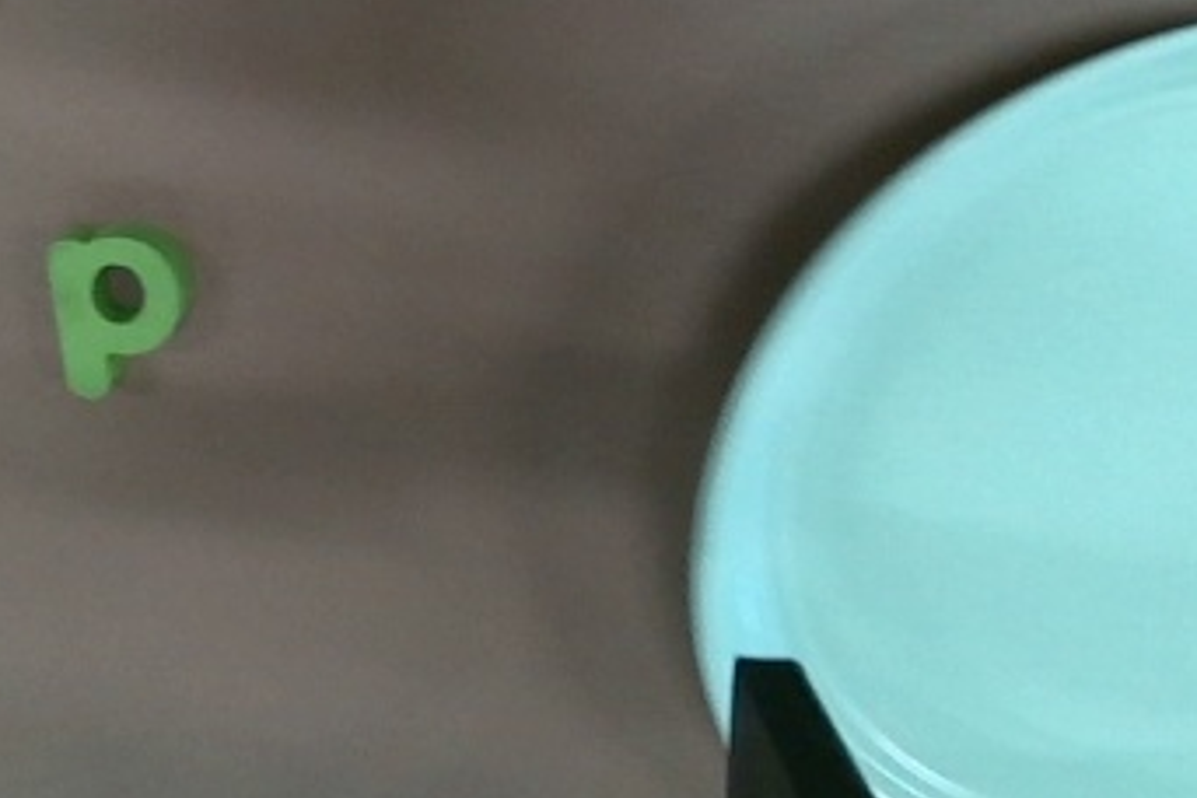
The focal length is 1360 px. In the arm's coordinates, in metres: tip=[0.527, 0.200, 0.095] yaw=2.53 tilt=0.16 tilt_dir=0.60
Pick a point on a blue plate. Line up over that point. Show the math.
Blue plate: pixel (1121, 491)
Where the gripper would land: (404, 369)
Gap right in the picture ≈ 0.137 m
Gap up in the picture ≈ -0.021 m
Picture right, in the arm's axes = (cos(yaw), sin(yaw)) = (cos(2.53), sin(2.53)) = (-0.819, 0.574)
Picture up, in the arm's axes = (-sin(yaw), cos(yaw)) = (-0.574, -0.819)
Move = gap right × picture right + gap up × picture up = 0.137 × (-0.819, 0.574) + (-0.021) × (-0.574, -0.819) = (-0.100, 0.096) m
New position = tip + move = (0.527, 0.200) + (-0.100, 0.096) = (0.427, 0.296) m
Distance to move = √((-0.100)² + 0.096²) = 0.139 m
Lined up before the move (within 0.02 m)? 0.139 ≥ 0.02, so no
